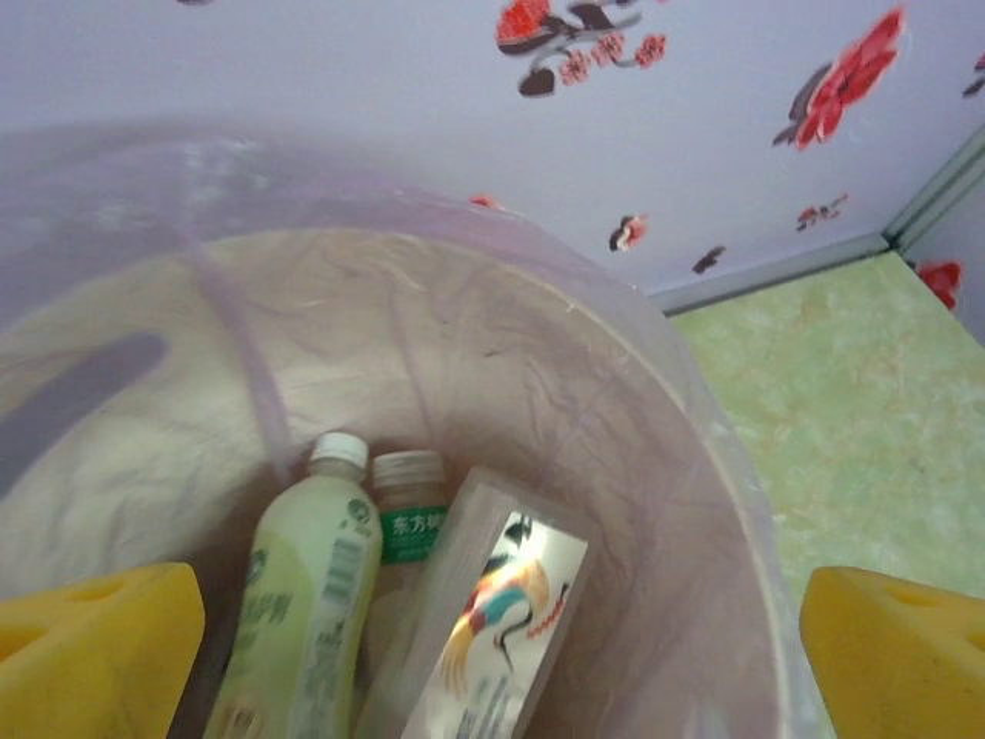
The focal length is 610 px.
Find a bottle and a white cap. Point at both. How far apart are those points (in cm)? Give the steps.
Bottle: pixel (285, 688), depth ≈ 25.1 cm
White cap: pixel (336, 445), depth ≈ 33.7 cm
Offset across the image ≈ 9.1 cm
Depth offset = 33.7 − 25.1 = 8.6 cm
Distance = √(offset across the image² + depth offset²) = √(9.1² + 8.6²) = 12.5 cm
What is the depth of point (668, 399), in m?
0.20
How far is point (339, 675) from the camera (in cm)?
26.8
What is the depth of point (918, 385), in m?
0.61
